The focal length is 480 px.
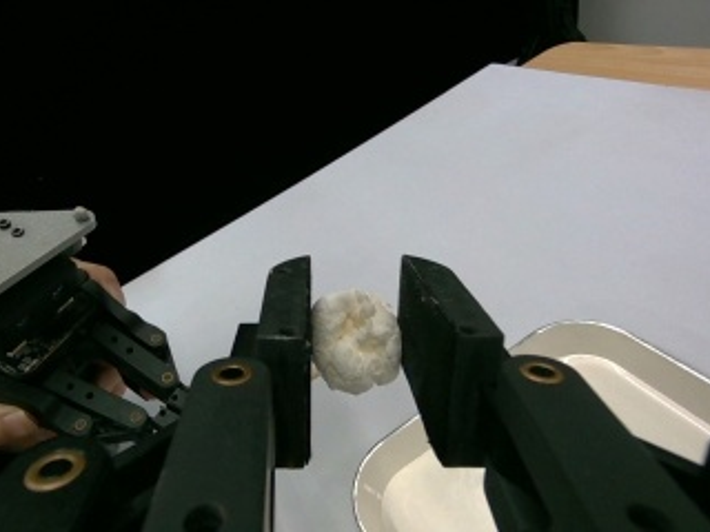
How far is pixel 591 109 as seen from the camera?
0.417 meters

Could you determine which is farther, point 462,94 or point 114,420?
point 462,94

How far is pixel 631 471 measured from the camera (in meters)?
0.052

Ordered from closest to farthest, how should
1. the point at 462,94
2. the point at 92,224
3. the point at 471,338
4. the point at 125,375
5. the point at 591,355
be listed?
the point at 471,338, the point at 92,224, the point at 125,375, the point at 591,355, the point at 462,94

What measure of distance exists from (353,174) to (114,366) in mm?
323

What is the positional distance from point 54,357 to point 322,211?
11.24 inches

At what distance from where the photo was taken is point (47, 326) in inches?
8.06

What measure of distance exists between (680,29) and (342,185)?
3.129 feet

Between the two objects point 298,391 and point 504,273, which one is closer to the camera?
point 298,391

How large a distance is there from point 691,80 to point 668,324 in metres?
0.286

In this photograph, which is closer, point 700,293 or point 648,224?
point 700,293

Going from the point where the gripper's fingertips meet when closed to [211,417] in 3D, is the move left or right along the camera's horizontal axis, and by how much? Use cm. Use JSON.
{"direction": "left", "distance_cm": 1.7}

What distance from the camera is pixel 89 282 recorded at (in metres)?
0.225

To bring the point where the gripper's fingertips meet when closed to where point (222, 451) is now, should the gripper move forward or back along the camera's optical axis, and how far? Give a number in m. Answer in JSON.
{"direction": "back", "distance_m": 0.059}

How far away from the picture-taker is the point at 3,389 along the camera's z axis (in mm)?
189

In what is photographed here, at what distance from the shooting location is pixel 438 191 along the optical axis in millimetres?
409

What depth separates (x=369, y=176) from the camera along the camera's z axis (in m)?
0.472

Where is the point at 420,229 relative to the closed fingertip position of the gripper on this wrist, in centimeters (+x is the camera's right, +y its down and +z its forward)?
(5.1, -3.5, 26.7)

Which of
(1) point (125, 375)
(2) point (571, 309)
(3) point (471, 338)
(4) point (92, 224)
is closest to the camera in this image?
(3) point (471, 338)

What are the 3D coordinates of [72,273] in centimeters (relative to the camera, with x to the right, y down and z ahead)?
(-12.4, 0.3, 20.2)

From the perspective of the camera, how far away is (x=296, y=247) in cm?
42.3

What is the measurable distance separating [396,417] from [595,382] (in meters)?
0.098

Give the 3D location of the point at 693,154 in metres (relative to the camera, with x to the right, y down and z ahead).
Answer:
(0.220, -0.073, 0.333)

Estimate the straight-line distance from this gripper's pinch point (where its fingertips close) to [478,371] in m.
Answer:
0.045

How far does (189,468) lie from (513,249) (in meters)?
0.302

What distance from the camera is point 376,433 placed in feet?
0.845

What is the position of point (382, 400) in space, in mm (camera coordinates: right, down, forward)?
(15, 75, 272)
